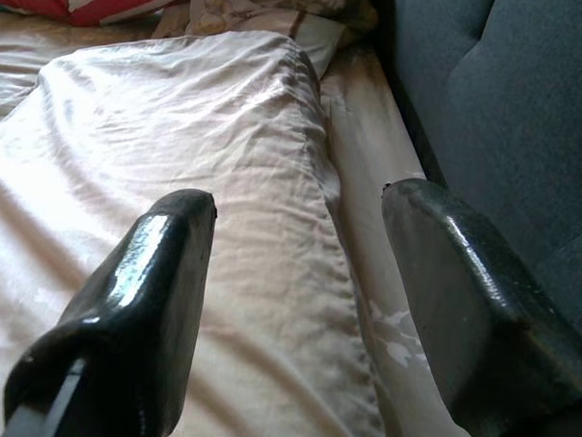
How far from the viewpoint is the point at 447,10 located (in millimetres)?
463

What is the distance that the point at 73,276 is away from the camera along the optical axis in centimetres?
25.0

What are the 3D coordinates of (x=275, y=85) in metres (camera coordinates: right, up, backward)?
(-0.018, 0.148, -0.427)

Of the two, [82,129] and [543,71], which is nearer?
[543,71]

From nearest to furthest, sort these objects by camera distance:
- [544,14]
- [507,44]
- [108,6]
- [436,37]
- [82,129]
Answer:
1. [544,14]
2. [507,44]
3. [82,129]
4. [436,37]
5. [108,6]

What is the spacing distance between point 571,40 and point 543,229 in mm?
134

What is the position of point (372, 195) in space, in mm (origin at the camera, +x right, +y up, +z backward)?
(104, 30, -500)

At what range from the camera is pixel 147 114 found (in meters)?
0.41

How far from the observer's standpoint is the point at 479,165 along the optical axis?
1.270 ft

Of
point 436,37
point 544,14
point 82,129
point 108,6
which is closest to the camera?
point 544,14

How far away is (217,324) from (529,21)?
1.088ft

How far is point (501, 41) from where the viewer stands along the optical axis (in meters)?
0.35

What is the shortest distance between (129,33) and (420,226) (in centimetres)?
90.3

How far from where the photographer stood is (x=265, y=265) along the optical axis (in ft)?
0.82

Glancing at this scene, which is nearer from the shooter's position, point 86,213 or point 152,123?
point 86,213

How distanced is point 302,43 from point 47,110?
17.34 inches

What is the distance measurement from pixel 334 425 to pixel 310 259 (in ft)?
0.34

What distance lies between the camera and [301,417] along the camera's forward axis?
183 millimetres

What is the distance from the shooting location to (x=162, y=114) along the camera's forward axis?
0.41 metres

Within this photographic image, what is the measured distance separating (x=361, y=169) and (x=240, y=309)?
0.36m

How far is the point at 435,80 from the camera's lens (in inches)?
19.65

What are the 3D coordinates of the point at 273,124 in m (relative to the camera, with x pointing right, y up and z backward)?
(-0.018, 0.091, -0.377)

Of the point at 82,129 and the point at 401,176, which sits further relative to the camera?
the point at 401,176
